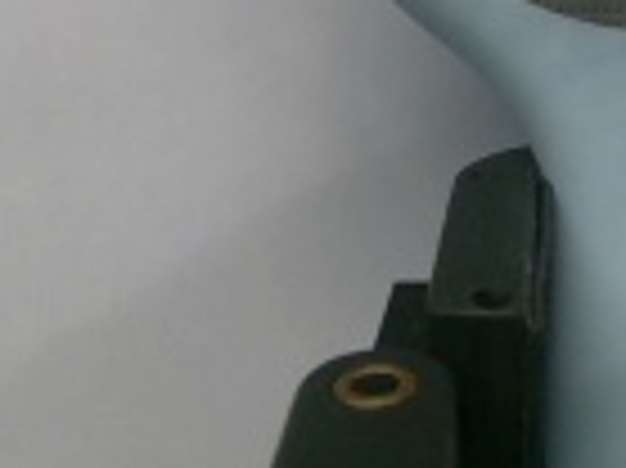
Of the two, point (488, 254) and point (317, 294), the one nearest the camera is point (488, 254).
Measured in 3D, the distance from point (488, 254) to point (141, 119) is 9 centimetres.
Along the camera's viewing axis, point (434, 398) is 7 centimetres out.
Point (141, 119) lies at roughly 16 centimetres from the camera.
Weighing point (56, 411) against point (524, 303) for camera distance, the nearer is point (524, 303).
